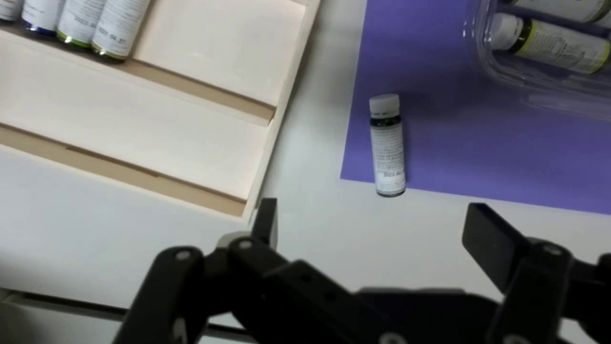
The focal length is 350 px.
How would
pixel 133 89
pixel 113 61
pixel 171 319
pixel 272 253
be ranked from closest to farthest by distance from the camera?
pixel 171 319 → pixel 272 253 → pixel 113 61 → pixel 133 89

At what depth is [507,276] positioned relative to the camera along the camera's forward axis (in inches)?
5.02

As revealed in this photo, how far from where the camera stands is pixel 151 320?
0.270 ft

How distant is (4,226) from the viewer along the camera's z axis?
1.084 ft

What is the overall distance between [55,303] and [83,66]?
26.5 cm

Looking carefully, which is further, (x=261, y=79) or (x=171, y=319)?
(x=261, y=79)

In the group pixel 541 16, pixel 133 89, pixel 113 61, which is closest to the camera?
pixel 541 16

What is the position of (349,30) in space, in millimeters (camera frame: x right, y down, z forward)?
(31, -105, 257)

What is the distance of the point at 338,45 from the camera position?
0.26m

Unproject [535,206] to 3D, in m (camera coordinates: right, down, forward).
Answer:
(0.197, 0.028, 0.303)

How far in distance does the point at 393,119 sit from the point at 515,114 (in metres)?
0.10

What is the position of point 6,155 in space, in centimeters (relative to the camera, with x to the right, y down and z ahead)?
(-25.9, -1.6, 30.2)

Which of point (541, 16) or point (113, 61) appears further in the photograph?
point (113, 61)

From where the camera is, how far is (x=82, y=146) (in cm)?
29.7

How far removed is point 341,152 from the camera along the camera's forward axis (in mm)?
291

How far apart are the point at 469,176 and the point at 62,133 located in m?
0.34

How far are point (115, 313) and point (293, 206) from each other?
23.1 centimetres

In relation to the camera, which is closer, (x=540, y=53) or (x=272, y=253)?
(x=272, y=253)

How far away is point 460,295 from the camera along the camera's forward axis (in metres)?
0.10

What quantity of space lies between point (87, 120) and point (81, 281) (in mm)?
170

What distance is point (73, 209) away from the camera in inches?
12.60

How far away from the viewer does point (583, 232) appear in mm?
311

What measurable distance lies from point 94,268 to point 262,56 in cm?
26.4
